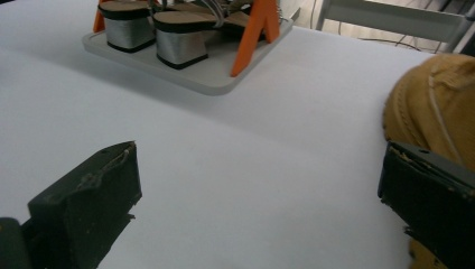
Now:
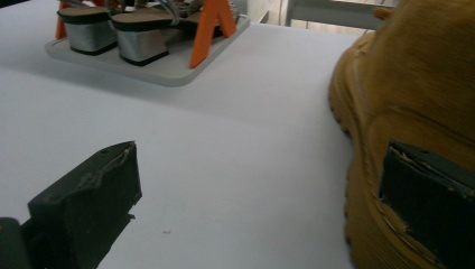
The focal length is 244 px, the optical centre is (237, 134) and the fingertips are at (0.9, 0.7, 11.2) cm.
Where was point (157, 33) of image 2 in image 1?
[199, 35]
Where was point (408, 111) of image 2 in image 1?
out of view
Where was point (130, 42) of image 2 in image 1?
[171, 43]
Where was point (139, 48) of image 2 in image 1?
[179, 51]
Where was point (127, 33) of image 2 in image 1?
[168, 33]
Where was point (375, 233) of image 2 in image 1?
out of view
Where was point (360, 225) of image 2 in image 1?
out of view
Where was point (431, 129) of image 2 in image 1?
out of view
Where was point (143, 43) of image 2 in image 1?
[184, 45]
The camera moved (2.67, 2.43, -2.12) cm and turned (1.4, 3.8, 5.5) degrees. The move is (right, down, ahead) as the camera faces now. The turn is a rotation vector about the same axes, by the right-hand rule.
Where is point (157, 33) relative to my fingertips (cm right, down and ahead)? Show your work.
In image 1: (199, 35)
Lens distortion: small
With the camera's turn undone = (199, 35) rotated by (-1.4, -3.8, -5.5) degrees = (174, 45)
Shift in x = 174 - 157 = 17 px
Pixels from centre = 174 - 237 = -63 px
Depth = (focal length * move right - pixels from centre * move ahead) / shift = (244 * 2.67 - (-63) * (-2.12)) / 17 = (651.48 - 133.56) / 17 = 517.92 / 17 = 30.5 cm
Right of the camera = (x - centre x) * depth / focal length = (157 - 237) * 30.5 / 244 = -10.0 cm
Down from the camera = (y - centre y) * depth / focal length = (33 - 134) * 30.5 / 244 = -12.6 cm
Offset = (right, down, depth) - fingertips = (-10.0, -12.6, 30.5) - (0.9, 0.7, 11.2) = (-10.9, -13.3, 19.3) cm
Between the fingers? no
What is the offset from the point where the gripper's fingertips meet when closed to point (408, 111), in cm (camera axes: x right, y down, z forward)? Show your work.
In image 1: out of view, so can't triangulate
Depth: about 13.3 cm
Right of the camera = (x - centre x) * depth / focal length = (408 - 237) * 13.3 / 244 = 9.3 cm
Down from the camera = (y - centre y) * depth / focal length = (111 - 134) * 13.3 / 244 = -1.3 cm
Offset = (right, down, depth) - fingertips = (9.3, -1.3, 13.3) - (0.9, 0.7, 11.2) = (8.4, -2.0, 2.1) cm
Between the fingers? no
